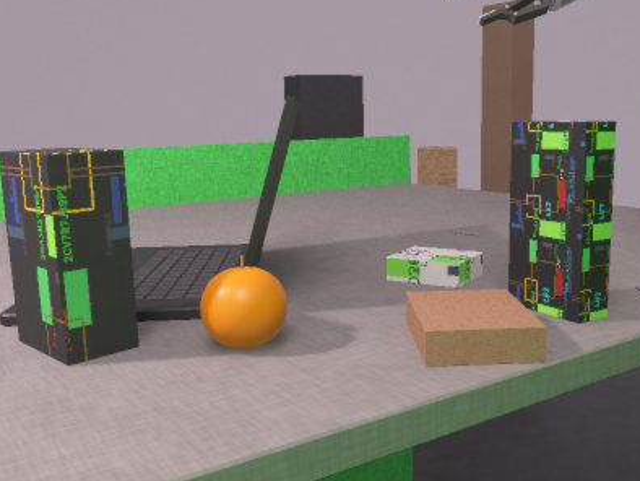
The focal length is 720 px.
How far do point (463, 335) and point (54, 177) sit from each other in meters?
0.33

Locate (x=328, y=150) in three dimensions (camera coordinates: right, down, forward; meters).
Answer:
(0.022, -0.219, 1.756)

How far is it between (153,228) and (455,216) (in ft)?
1.73

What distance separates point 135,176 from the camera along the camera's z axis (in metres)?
1.52

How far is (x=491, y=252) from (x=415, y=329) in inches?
15.56

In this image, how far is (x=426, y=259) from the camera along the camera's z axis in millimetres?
790

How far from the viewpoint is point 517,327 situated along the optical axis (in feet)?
1.75

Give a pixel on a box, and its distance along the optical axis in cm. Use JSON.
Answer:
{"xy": [434, 267], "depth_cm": 78.0}

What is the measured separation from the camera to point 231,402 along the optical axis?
0.49 meters

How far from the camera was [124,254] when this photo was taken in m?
0.59

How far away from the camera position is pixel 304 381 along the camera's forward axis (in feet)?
1.70

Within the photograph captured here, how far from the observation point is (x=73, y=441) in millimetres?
436

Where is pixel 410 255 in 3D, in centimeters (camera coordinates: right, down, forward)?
(10.2, 1.8, 81.1)

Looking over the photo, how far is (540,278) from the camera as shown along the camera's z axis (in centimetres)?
66.3
